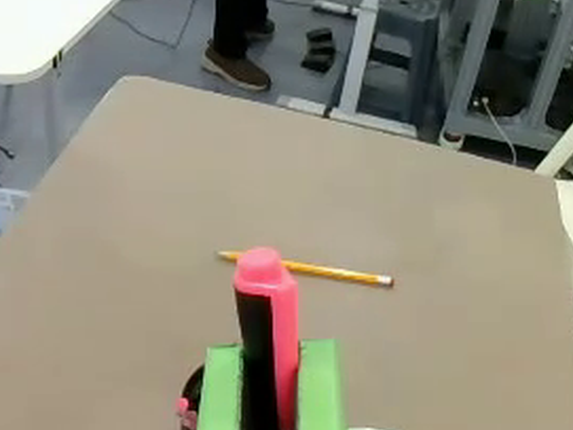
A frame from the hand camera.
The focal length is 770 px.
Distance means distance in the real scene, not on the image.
As the crow flies, the spot at column 415, row 170 to the spot at column 168, row 30 is 251.0 centimeters.
Comparing the spot at column 168, row 30 with the spot at column 413, row 115, the nearer to the camera is the spot at column 413, row 115.
In terms of distance to the camera, between the spot at column 415, row 170 and the spot at column 362, row 384 the larger belongs to the spot at column 415, row 170.
A straight line from the spot at column 413, row 115 to the spot at column 66, row 217 would be 216.6 centimeters long.
The spot at column 161, row 246 lies at roughly 76.9 centimeters from the camera.
Measured from the camera, the spot at column 521, row 375 is 70.8 centimeters away.
